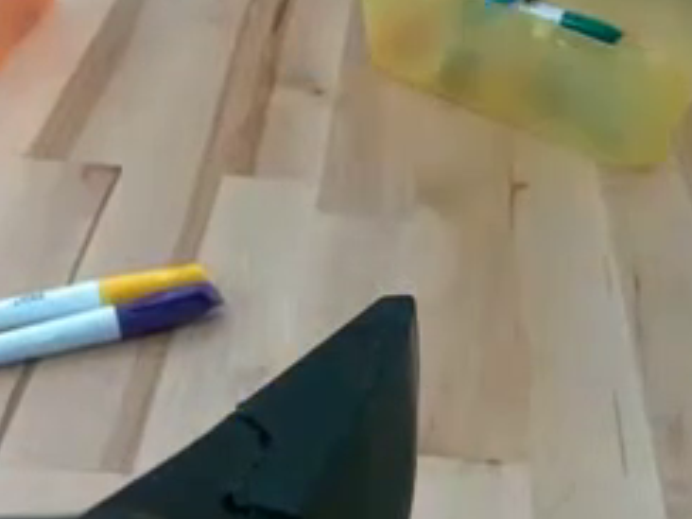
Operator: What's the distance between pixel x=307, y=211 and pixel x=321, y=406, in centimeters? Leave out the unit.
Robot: 34
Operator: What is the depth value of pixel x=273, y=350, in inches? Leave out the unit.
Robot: 14
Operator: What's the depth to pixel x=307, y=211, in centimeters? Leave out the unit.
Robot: 41
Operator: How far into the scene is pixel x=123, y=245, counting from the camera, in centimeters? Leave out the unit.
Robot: 39
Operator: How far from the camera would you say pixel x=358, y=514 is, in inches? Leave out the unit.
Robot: 3
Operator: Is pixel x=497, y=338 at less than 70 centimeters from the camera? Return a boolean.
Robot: True
